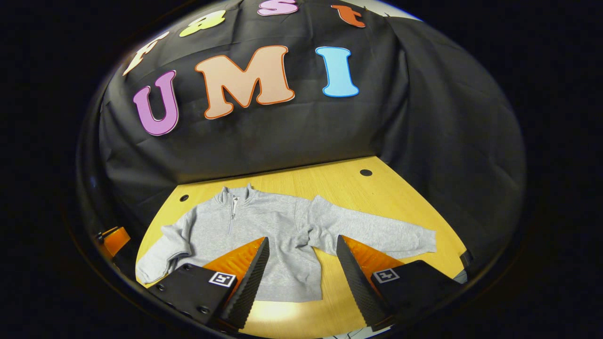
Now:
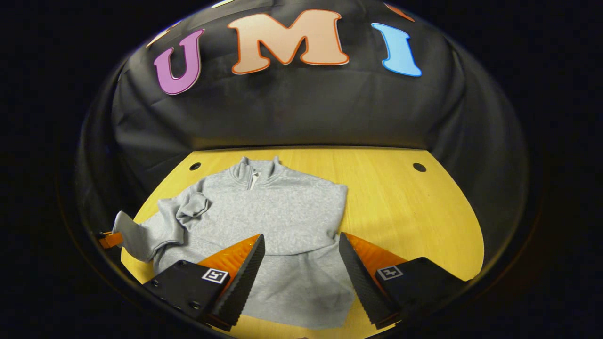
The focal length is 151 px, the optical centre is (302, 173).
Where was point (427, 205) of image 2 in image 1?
[372, 202]
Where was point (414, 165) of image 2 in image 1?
[361, 171]
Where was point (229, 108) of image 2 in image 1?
[205, 147]
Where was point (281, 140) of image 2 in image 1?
[250, 169]
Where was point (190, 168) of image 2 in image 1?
[180, 200]
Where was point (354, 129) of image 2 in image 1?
[306, 152]
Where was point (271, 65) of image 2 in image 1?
[234, 109]
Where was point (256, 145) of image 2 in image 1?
[231, 176]
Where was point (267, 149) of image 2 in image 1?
[241, 178]
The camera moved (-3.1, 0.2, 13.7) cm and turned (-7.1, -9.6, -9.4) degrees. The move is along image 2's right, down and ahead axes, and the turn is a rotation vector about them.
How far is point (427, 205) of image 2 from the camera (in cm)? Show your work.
In image 1: (372, 202)
Lens distortion: too large to triangulate
Depth by eye ≈ 27.8 cm
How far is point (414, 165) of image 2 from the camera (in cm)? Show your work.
In image 1: (361, 171)
Lens distortion: too large to triangulate
Depth by eye ≈ 41.2 cm
